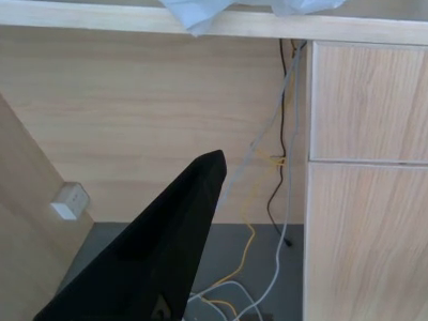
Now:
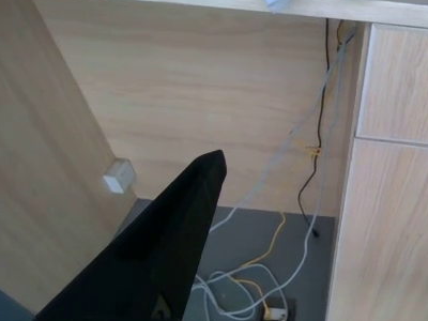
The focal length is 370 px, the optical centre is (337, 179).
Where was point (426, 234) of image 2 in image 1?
[396, 250]
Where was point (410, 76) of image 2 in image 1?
[361, 94]
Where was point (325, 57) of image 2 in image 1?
[281, 63]
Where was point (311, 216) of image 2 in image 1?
[282, 226]
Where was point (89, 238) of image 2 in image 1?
[39, 272]
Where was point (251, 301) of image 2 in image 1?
out of view
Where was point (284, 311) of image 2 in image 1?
out of view
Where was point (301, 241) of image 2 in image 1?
[272, 254]
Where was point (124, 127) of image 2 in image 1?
[70, 149]
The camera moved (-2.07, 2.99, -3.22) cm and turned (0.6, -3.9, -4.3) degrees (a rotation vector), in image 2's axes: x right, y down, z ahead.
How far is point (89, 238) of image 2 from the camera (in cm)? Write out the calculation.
Same point in image 1: (39, 272)
Lens distortion: too large to triangulate
Depth by eye ~ 114.9 cm
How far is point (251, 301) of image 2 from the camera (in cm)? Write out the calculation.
Same point in image 1: out of view, so can't triangulate
Depth by eye ~ 115.4 cm
